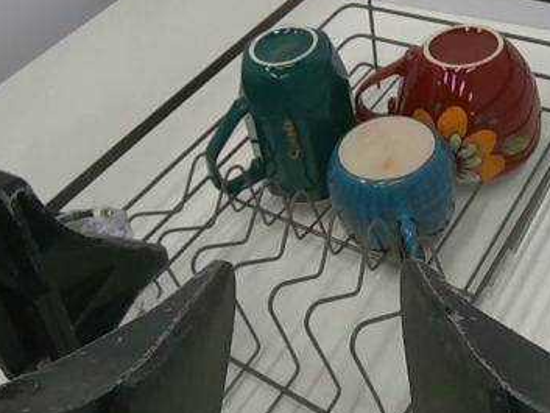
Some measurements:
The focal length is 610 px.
Using the teal mug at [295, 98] as the anchor, say whether the red patterned cup at [468, 83] is right or left of it in the image.

Right

In the picture, is the dark-blue cup at [391, 176] further left or further right than the teal mug?

Right

Which direction in the image, down or up, should the dark-blue cup at [391, 176] be moved toward the red patterned cup at [468, 83]?

Up

To bring the teal mug over to the dark-blue cup at [391, 176], does the robot need to move it down or up in the image?

Down

